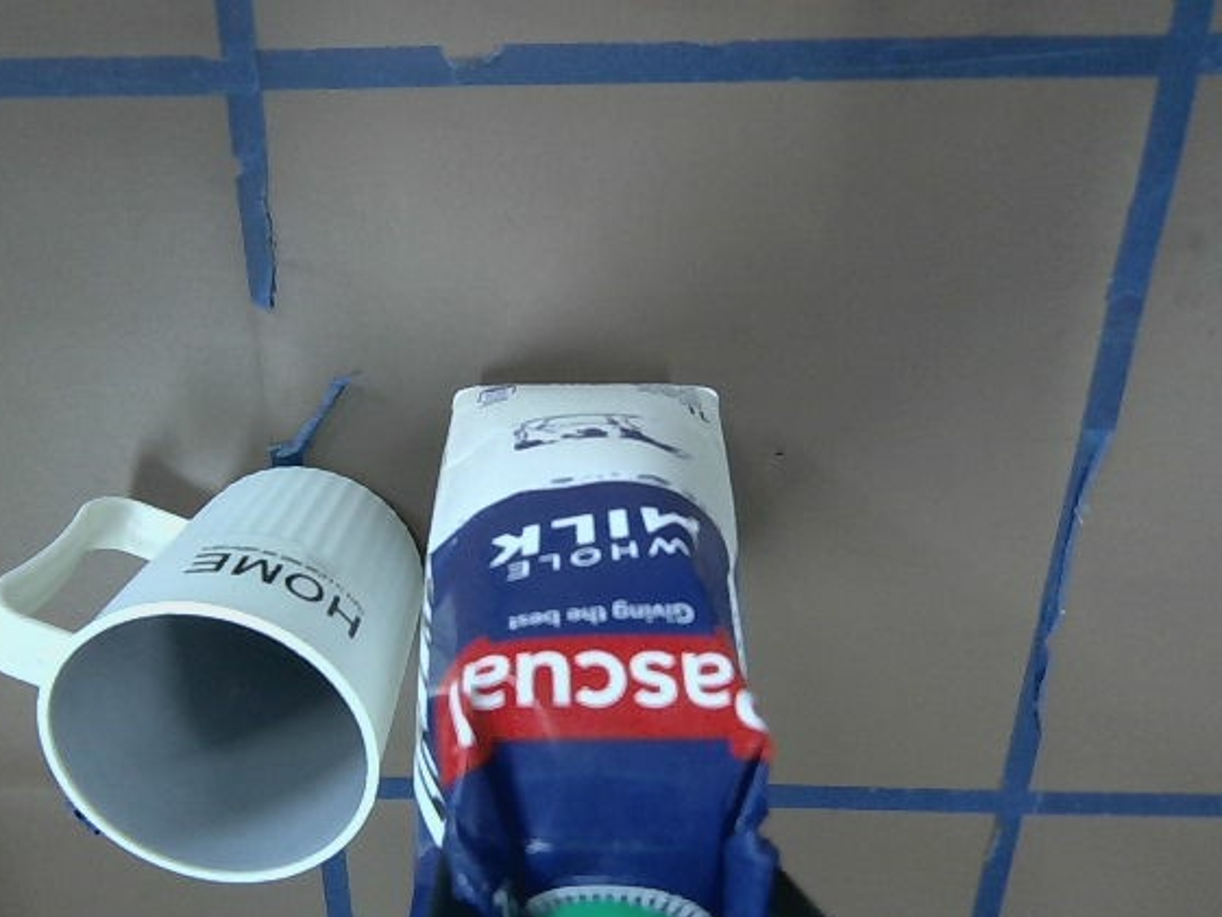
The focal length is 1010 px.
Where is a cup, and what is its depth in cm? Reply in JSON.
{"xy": [212, 717], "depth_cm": 30.5}
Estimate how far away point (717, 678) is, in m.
0.140
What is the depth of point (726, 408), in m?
0.301
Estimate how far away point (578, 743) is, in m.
0.135
